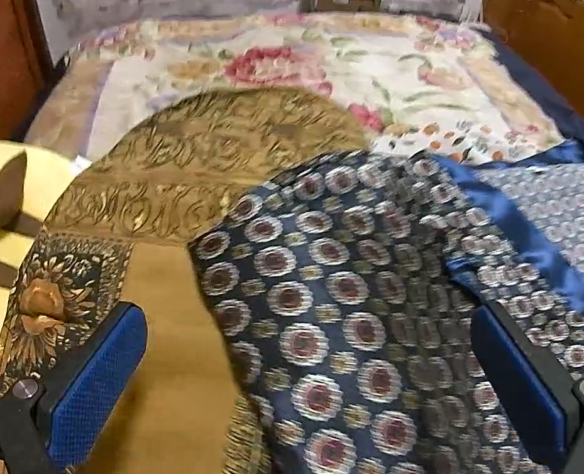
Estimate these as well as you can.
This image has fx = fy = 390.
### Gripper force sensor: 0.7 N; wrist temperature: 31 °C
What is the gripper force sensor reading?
The gripper force sensor reads 0.7 N.

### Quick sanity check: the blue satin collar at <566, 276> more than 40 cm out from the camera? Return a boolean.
False

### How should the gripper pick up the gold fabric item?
Pinch a fold gently and lift slowly so the decorated fabric doesn't snag.

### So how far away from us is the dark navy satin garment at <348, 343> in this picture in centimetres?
Along the camera's viewing axis, the dark navy satin garment at <348, 343> is 13.3 cm out.

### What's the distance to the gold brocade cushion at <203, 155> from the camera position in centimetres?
Seen from the camera, the gold brocade cushion at <203, 155> lies at a depth of 20.0 cm.

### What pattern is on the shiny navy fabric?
Rows of round medallions

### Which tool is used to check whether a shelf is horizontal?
A spirit level

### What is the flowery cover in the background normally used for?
It is used to cover a bed.

